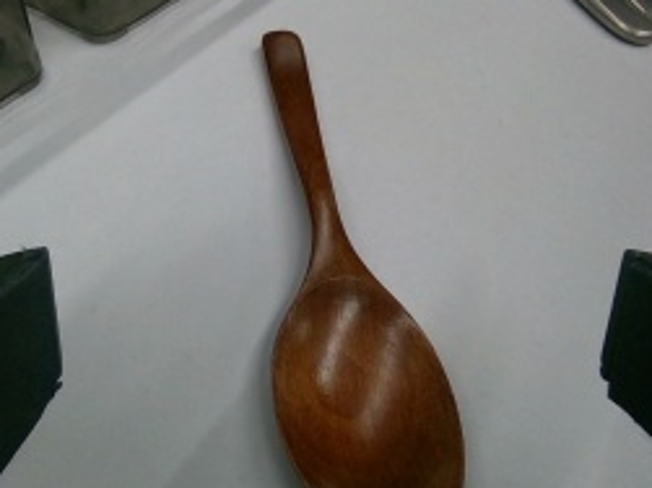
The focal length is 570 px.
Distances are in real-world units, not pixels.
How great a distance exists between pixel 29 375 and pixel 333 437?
73 mm

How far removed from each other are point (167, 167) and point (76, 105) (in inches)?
1.80

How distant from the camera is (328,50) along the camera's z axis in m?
0.228

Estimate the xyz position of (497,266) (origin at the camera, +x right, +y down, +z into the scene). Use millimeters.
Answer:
(51, 7, 175)

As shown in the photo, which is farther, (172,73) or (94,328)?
(172,73)

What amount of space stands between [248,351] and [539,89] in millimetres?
160

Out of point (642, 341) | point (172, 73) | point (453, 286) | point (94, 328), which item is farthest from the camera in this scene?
point (172, 73)

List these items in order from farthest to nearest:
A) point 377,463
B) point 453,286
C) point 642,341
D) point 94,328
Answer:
point 453,286 → point 94,328 → point 377,463 → point 642,341

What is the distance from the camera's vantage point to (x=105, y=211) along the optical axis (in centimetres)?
16.7

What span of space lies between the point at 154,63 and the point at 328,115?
0.071 m

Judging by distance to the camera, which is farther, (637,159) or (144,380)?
(637,159)

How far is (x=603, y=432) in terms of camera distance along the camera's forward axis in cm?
14.9

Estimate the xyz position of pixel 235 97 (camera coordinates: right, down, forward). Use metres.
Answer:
(-0.034, -0.054, 0.205)

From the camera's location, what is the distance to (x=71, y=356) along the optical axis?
0.140 metres

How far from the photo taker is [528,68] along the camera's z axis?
23.7 centimetres

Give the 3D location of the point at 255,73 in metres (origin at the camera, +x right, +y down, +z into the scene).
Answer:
(-0.027, -0.066, 0.214)

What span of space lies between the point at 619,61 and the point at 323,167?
0.153 m

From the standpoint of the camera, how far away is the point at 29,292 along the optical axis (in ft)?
0.239

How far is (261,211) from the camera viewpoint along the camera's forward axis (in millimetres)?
175

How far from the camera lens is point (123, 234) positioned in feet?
0.537

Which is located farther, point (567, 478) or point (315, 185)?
point (315, 185)

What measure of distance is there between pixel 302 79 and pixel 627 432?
148 millimetres

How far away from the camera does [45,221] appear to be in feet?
0.533
